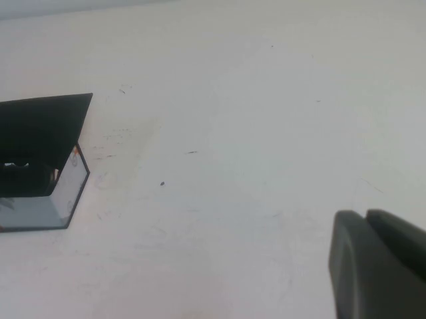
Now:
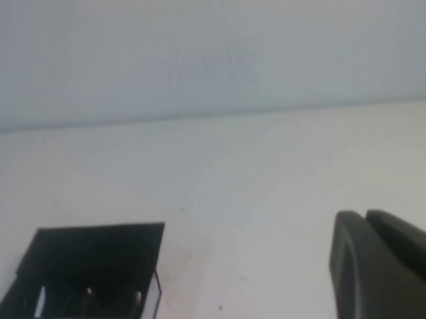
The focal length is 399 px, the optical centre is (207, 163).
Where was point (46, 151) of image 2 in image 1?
out of view
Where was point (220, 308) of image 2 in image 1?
[162, 183]
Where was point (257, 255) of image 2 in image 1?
[209, 130]
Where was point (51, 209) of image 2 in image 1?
out of view
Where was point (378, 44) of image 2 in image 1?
out of view
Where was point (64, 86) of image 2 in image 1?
out of view
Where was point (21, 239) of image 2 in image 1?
out of view
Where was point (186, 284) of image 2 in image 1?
[121, 163]
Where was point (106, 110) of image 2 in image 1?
out of view
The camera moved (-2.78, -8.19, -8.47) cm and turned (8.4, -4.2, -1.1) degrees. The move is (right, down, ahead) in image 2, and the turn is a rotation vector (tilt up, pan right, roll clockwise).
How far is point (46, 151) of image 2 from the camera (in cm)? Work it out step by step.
Same point in image 1: out of view, so can't triangulate
Depth ≈ 72.5 cm
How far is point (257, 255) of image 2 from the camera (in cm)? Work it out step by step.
Same point in image 1: (209, 130)
Lens distortion: small
Without the rotation = (209, 130) rotated by (-8.4, 4.2, 1.1) degrees = (238, 189)
Parallax in y = 189 - 255 = -66 px
Pixels from centre = 189 - 163 = 26 px
Depth = (focal length * move down - pixels from centre * move ahead) / parallax = (399 * (-8.19) - 26 * (-8.47)) / (-66) = (-3267.81 - (-220.22)) / (-66) = -3047.59 / (-66) = 46.2 cm
